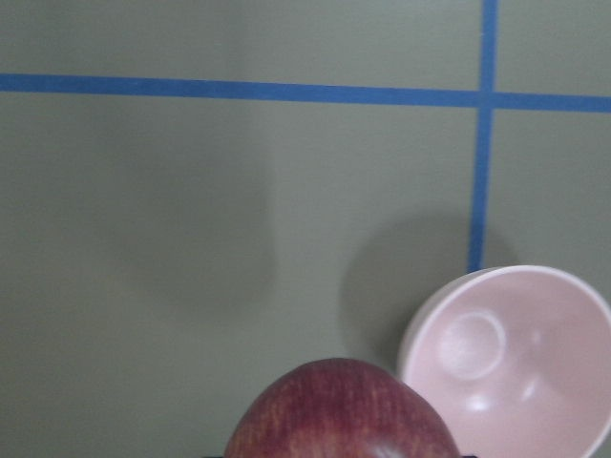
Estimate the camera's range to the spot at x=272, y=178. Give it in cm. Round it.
About 27 centimeters.
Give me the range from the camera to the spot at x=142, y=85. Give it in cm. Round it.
About 26 centimeters.
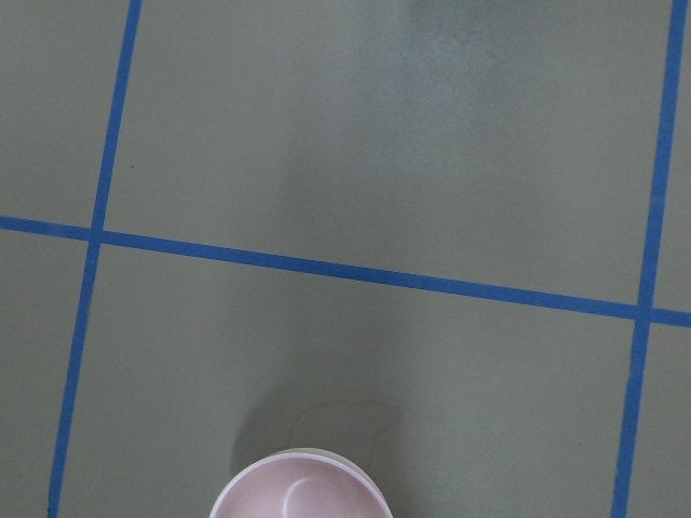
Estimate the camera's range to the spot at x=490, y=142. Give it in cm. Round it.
About 35 centimeters.
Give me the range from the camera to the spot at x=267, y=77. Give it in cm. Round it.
About 37 centimeters.
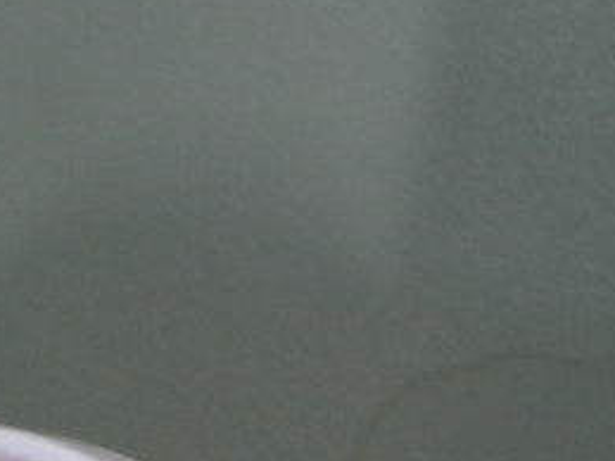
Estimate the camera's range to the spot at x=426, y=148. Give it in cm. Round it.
About 23 centimeters.
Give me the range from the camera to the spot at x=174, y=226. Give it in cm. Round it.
About 24 centimeters.
